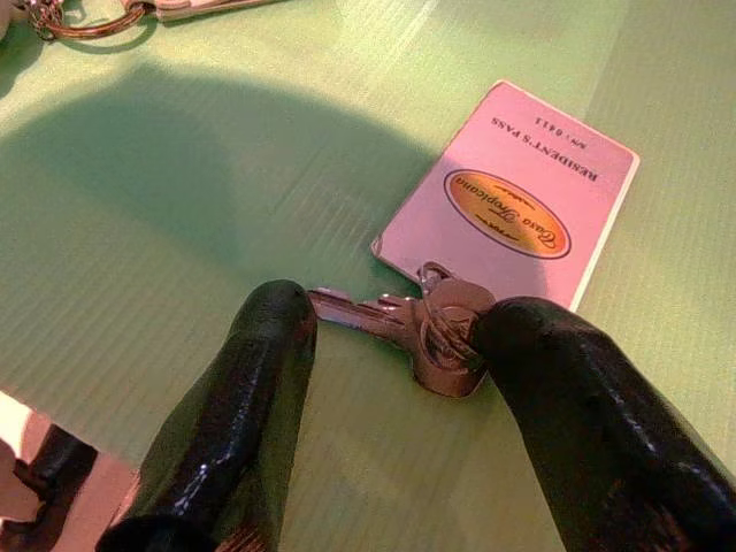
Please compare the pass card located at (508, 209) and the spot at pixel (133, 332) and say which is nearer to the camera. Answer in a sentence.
Out of the pass card located at (508, 209) and the spot at pixel (133, 332), closest to the camera is the spot at pixel (133, 332).
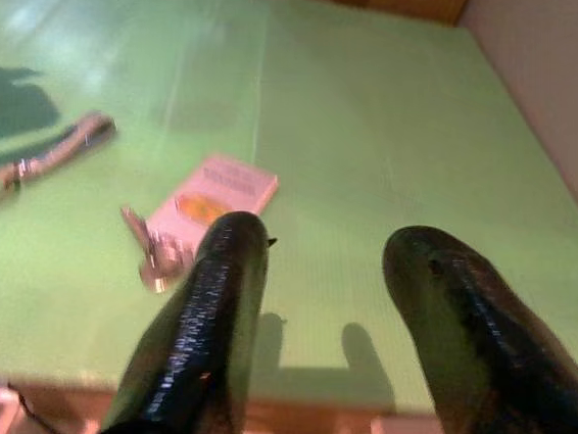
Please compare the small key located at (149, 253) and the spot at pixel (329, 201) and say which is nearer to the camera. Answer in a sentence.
Out of the small key located at (149, 253) and the spot at pixel (329, 201), closest to the camera is the small key located at (149, 253).
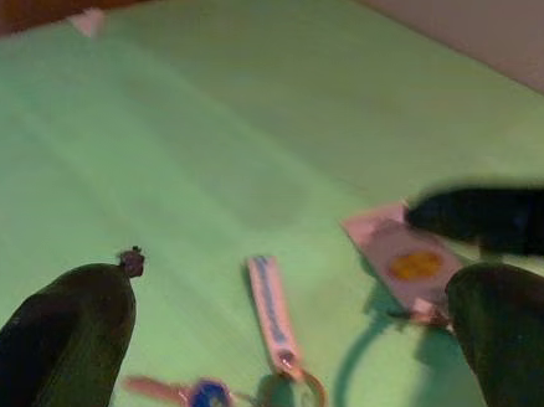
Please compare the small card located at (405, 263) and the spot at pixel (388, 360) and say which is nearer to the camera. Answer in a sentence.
Out of the small card located at (405, 263) and the spot at pixel (388, 360), closest to the camera is the spot at pixel (388, 360).
